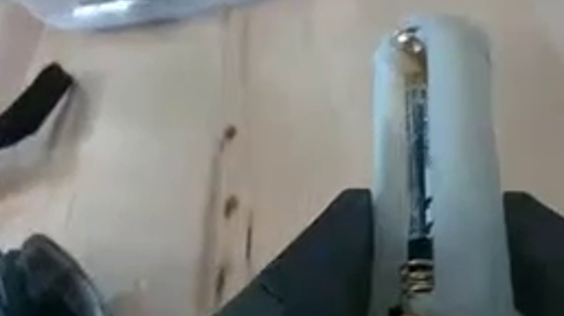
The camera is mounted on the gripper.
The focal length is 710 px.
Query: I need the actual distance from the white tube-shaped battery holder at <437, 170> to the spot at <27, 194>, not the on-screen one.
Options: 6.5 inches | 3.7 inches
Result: 6.5 inches
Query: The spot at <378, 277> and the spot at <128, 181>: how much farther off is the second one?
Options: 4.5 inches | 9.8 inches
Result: 4.5 inches
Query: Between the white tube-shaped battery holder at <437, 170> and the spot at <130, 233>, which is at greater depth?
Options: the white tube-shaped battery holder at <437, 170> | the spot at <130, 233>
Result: the spot at <130, 233>
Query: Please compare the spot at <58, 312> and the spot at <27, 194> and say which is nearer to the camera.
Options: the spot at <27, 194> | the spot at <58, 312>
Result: the spot at <58, 312>
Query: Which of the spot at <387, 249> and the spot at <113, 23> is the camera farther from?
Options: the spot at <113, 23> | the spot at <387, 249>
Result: the spot at <113, 23>
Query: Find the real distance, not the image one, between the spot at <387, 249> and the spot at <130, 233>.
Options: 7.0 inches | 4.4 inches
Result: 4.4 inches
